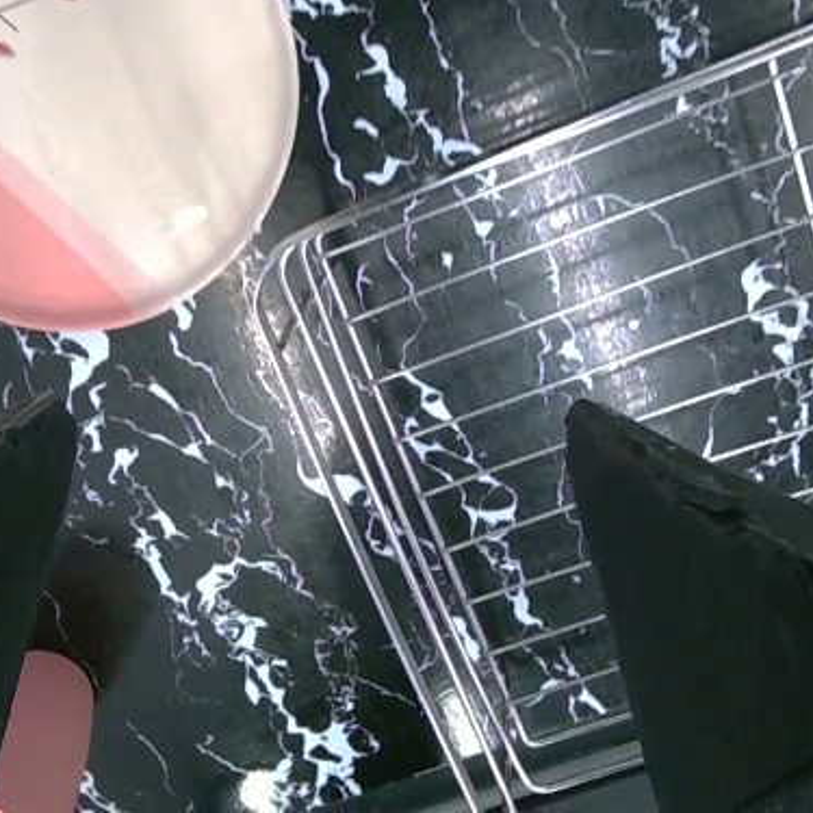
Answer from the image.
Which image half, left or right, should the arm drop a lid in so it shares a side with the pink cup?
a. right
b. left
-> b
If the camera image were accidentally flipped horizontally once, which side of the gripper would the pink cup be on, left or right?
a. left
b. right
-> b
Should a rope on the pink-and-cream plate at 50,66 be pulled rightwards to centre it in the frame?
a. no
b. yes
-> b
